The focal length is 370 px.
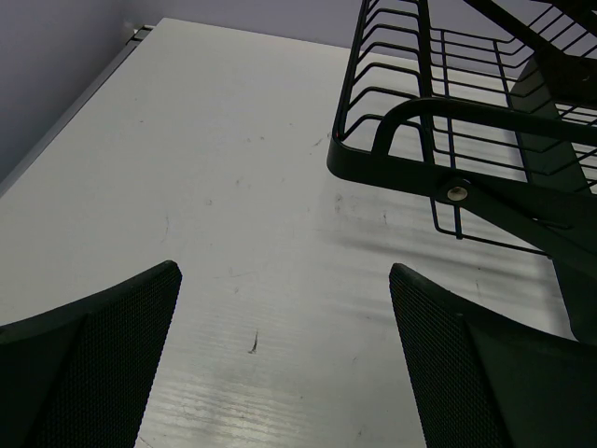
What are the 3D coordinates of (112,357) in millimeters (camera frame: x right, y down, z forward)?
(-51, 36, 99)

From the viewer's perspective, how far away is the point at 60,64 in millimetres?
373

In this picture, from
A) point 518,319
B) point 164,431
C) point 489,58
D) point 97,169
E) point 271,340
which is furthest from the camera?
point 489,58

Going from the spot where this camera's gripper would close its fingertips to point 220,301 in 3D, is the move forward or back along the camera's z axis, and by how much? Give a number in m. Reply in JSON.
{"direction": "forward", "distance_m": 0.096}

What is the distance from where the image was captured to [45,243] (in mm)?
262

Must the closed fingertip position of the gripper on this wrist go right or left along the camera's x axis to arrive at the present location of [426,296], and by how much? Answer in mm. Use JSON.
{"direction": "right", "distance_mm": 44}

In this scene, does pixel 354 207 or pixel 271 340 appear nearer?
pixel 271 340

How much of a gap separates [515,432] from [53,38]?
470mm

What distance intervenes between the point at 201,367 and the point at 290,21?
0.40 m

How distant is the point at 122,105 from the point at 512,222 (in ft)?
1.16

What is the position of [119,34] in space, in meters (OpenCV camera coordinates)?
(-0.226, -0.245, 0.460)

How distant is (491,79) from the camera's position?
43.4cm

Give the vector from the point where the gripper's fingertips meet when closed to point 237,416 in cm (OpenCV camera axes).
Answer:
(-2.8, 9.0, 5.5)

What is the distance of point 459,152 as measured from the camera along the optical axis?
353 mm

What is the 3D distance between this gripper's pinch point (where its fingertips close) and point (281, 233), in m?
0.13

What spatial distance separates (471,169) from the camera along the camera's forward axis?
33.9cm

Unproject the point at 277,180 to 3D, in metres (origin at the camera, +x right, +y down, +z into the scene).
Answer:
(-0.017, -0.039, 0.314)

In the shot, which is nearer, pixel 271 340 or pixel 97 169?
pixel 271 340

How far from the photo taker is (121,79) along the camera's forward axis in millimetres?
382

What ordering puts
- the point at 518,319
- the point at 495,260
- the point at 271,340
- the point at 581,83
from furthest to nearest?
the point at 581,83 > the point at 495,260 > the point at 518,319 > the point at 271,340

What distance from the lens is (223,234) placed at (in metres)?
0.28

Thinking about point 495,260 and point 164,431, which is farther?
point 495,260

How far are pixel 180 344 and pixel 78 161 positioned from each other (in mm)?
192

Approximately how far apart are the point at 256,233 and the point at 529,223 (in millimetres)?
180

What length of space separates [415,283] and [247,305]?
0.15 meters

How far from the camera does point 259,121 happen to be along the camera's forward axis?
1.172 ft

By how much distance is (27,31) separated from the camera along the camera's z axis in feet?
1.10
